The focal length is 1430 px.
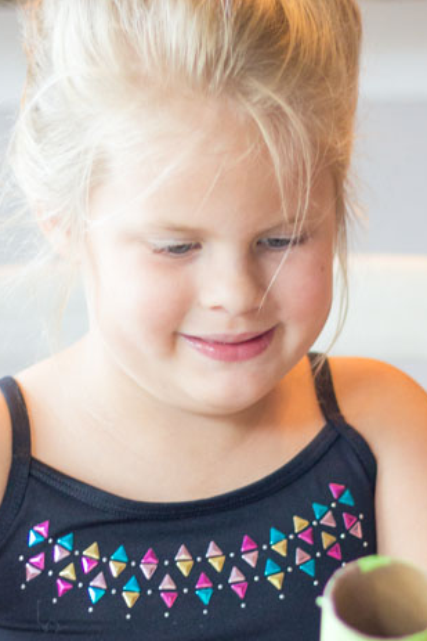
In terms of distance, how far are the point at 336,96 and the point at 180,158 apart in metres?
0.14

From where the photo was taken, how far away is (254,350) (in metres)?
0.94

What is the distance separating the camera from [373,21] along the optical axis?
170 centimetres

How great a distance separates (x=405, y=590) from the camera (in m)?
0.61

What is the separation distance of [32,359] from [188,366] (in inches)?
12.9

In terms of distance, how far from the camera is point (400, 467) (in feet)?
3.48

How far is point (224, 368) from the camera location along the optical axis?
937mm

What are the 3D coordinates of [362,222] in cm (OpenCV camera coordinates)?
(12, -8, 113)

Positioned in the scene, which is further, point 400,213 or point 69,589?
point 400,213

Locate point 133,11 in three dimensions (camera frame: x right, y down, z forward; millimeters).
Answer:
(-53, -201, 952)

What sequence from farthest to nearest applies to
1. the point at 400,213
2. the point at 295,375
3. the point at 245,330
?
the point at 400,213
the point at 295,375
the point at 245,330

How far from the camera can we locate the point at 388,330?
1152mm

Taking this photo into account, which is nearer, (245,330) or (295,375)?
(245,330)

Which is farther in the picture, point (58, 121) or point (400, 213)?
point (400, 213)

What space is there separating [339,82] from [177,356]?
0.22 m

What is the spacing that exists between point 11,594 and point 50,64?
1.23ft

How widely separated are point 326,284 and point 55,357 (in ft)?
0.81

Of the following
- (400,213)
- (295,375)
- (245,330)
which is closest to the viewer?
(245,330)

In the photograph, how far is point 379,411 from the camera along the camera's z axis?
1087mm

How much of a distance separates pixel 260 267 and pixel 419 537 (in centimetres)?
24

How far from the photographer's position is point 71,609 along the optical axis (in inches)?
39.3

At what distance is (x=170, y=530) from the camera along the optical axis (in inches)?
39.9

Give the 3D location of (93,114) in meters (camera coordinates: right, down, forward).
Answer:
(-0.08, -0.14, 0.97)
